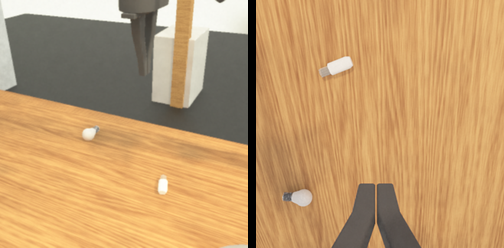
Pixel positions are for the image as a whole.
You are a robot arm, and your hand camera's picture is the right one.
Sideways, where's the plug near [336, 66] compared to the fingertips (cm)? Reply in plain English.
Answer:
Taken left-right from the claw, the plug near [336, 66] is located 5.4 centimeters left.
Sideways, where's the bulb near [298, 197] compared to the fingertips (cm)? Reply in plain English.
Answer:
Taken left-right from the claw, the bulb near [298, 197] is located 13.6 centimeters left.
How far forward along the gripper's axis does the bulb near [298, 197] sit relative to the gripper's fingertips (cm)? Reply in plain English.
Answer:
Only counting the approach direction, the bulb near [298, 197] is forward of the fingertip plane by 23.3 centimeters.
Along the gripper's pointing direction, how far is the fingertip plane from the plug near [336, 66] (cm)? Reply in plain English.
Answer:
Ignoring sideways offset, the plug near [336, 66] is ahead of the fingertips along the approach axis by 24.6 centimeters.
